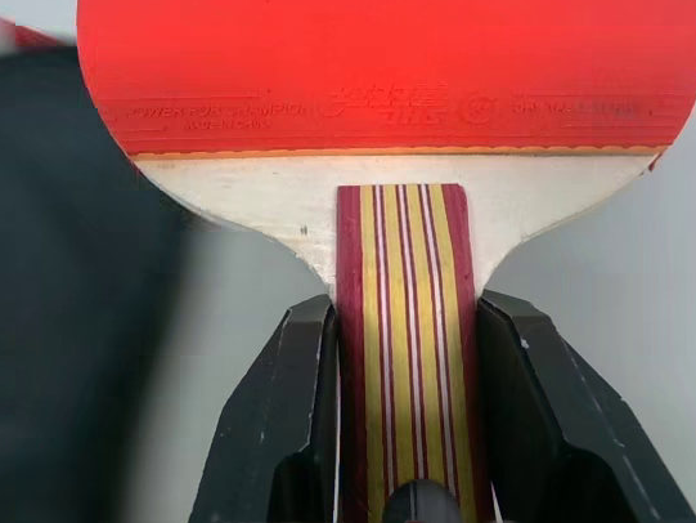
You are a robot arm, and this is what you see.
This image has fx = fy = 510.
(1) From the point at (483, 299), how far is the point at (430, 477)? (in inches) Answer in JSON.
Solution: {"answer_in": 1.2}
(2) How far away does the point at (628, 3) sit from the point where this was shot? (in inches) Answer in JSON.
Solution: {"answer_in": 4.2}
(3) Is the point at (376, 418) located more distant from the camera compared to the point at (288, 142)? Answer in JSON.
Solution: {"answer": false}
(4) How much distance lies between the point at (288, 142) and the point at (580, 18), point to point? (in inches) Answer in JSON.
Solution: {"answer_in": 2.7}
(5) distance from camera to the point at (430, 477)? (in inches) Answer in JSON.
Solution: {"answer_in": 3.1}
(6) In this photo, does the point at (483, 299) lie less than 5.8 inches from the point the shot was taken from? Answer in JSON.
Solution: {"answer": true}
